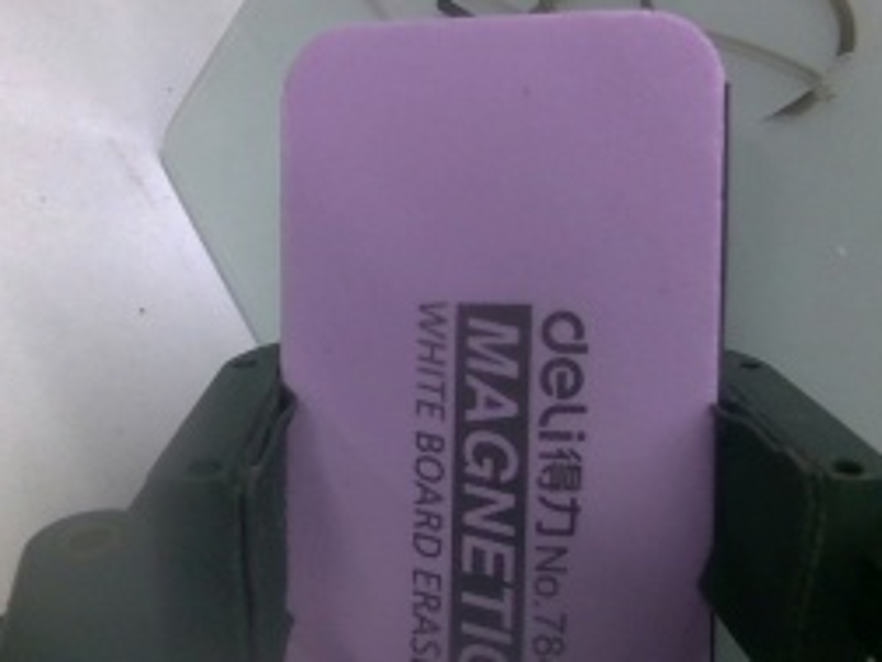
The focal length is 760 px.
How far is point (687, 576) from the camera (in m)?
0.075
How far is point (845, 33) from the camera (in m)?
0.093
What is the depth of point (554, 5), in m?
0.116
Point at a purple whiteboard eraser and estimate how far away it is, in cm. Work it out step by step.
Position in the image: (505, 145)
Edge pixels: (295, 392), (711, 396)
Apparent span = √((711 - 295)² + (396 - 392)²) = 416 px
True span ≈ 4.2 cm
Depth = focal length · true span / apparent span = 760 · 4.2 / 416 = 7.7 cm
